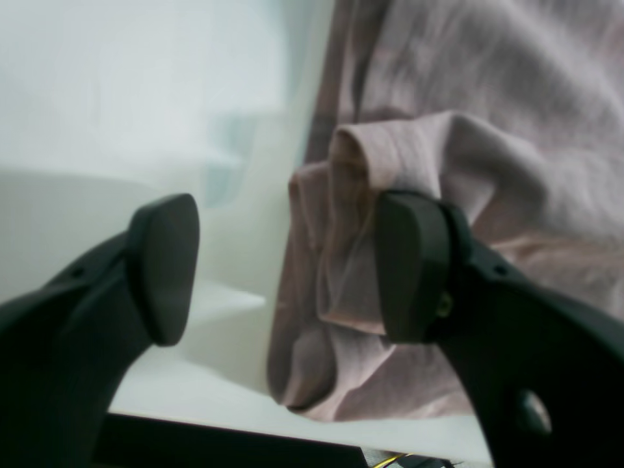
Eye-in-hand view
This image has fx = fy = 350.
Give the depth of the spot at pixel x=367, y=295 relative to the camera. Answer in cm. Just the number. 10.9
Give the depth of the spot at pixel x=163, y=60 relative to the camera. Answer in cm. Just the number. 11.6
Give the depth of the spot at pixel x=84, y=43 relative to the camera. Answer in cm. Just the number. 11.2
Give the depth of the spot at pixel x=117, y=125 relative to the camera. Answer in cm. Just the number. 11.7
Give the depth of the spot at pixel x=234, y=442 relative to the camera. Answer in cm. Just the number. 14.7
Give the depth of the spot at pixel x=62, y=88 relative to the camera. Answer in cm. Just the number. 11.3
